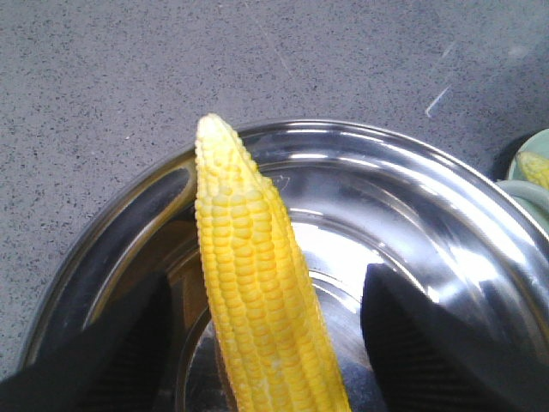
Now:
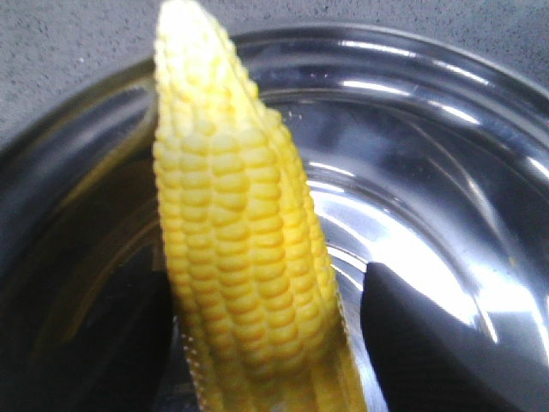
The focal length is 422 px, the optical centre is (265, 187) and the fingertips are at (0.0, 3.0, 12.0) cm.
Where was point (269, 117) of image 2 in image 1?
[264, 182]
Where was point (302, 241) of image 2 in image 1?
[286, 257]
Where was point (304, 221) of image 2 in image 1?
[288, 245]
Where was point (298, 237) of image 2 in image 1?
[284, 255]
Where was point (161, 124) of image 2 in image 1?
[200, 189]
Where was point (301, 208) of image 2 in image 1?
[285, 237]
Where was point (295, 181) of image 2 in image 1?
[281, 220]
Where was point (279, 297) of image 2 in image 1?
[274, 291]
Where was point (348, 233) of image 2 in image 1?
[322, 258]
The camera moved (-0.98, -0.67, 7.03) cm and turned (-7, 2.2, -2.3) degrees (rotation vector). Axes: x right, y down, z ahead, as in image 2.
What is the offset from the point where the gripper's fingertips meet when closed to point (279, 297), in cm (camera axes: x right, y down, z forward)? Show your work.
In image 1: (274, 291)
Lens distortion: small
Corrected for the turn = (274, 291) rotated by (7, -2.2, 2.3) degrees = (255, 238)
Parallax in y = 238 - 297 = -59 px
Pixels from centre = 238 - 187 = 51 px
Depth = (focal length * move down - pixels from centre * move ahead) / parallax = (422 * (-0.67) - 51 * 7.03) / (-59) = (-282.74 - 358.53) / (-59) = -641.27 / (-59) = 10.9 cm
Right of the camera = (x - centre x) * depth / focal length = (279 - 265) * 10.9 / 422 = 0.4 cm
Down from the camera = (y - centre y) * depth / focal length = (297 - 187) * 10.9 / 422 = 2.8 cm
From the fingertips = (right, down, depth) - fingertips = (0.4, 2.8, 10.9) - (0.0, 3.0, 12.0) = (0.4, -0.2, -1.1) cm
Is that point where the fingertips would close? yes
